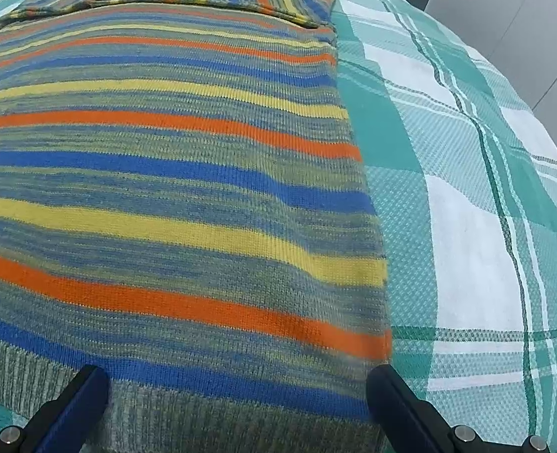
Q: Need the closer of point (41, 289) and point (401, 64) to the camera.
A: Point (41, 289)
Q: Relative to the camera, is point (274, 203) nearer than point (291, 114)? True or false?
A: True
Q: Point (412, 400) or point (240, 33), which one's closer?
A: Point (412, 400)
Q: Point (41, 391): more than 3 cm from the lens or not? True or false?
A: True
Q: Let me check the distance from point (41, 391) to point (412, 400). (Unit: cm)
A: 12.8 cm
